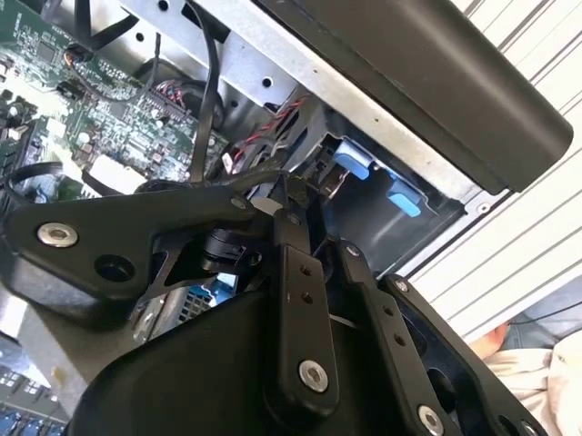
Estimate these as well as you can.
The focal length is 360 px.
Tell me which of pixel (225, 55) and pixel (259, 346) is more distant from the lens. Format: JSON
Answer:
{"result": "pixel (225, 55)"}
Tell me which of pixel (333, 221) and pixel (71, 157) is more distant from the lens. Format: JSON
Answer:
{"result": "pixel (71, 157)"}
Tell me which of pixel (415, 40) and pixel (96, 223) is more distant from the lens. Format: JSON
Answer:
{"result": "pixel (415, 40)"}
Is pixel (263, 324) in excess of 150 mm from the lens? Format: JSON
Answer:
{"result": false}
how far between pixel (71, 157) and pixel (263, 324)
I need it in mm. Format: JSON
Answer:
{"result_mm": 295}
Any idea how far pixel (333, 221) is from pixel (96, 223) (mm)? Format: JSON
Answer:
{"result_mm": 86}
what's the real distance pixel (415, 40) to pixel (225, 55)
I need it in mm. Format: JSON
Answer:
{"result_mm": 104}
